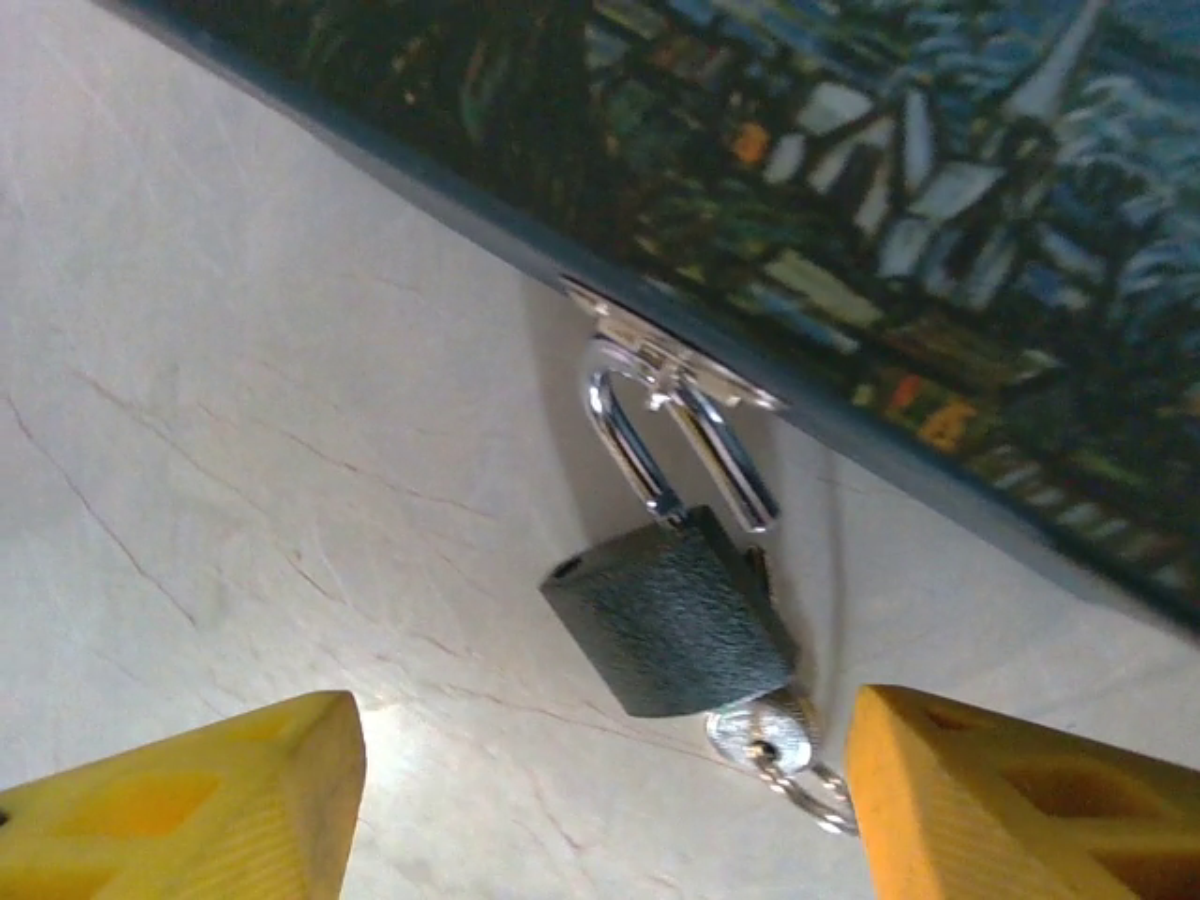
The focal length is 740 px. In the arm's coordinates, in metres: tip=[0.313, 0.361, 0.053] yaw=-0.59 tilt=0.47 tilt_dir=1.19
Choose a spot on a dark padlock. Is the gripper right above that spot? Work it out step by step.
Dark padlock: pixel (666, 621)
Spot straight below the gripper: (614, 690)
Error right in the image ≈ 0.008 m
Error up in the image ≈ 0.011 m
Image right, in the arm's axes = (cos(yaw), sin(yaw)) = (cos(-0.59), sin(-0.59)) = (0.831, -0.556)
Image up, in the arm's axes = (-sin(yaw), cos(yaw)) = (0.556, 0.831)
Move = error right × image right + error up × image up = 0.008 × (0.831, -0.556) + 0.011 × (0.556, 0.831) = (0.013, 0.005) m
Target = tip + move = (0.313, 0.361) + (0.013, 0.005) = (0.326, 0.366) m
Length of the move = √(0.013² + 0.005²) = 0.014 m
Lined up (within 0.02 m)? 0.014 < 0.02, so yes
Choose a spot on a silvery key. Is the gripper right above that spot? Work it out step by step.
Silvery key: pixel (760, 734)
Spot straight below the gripper: (614, 690)
Error right in the image ≈ 0.023 m
Error up in the image ≈ -0.012 m
Image right, in the arm's axes = (cos(yaw), sin(yaw)) = (cos(-0.59), sin(-0.59)) = (0.831, -0.556)
Image up, in the arm's axes = (-sin(yaw), cos(yaw)) = (0.556, 0.831)
Move = error right × image right + error up × image up = 0.023 × (0.831, -0.556) + (-0.012) × (0.556, 0.831) = (0.012, -0.023) m
Target = tip + move = (0.313, 0.361) + (0.012, -0.023) = (0.325, 0.338) m
Length of the move = √(0.012² + (-0.023)²) = 0.026 m
Lined up (within 0.02 m)? 0.026 ≥ 0.02, so no
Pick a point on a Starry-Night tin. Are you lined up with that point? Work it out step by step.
Starry-Night tin: pixel (882, 209)
Spot straight below the gripper: (614, 690)
Error right in the image ≈ 0.025 m
Error up in the image ≈ 0.051 m
Image right, in the arm's axes = (cos(yaw), sin(yaw)) = (cos(-0.59), sin(-0.59)) = (0.831, -0.556)
Image up, in the arm's axes = (-sin(yaw), cos(yaw)) = (0.556, 0.831)
Move = error right × image right + error up × image up = 0.025 × (0.831, -0.556) + 0.051 × (0.556, 0.831) = (0.049, 0.028) m
Target = tip + move = (0.313, 0.361) + (0.049, 0.028) = (0.362, 0.389) m
Length of the move = √(0.049² + 0.028²) = 0.056 m
Lined up (within 0.02 m)? 0.056 ≥ 0.02, so no
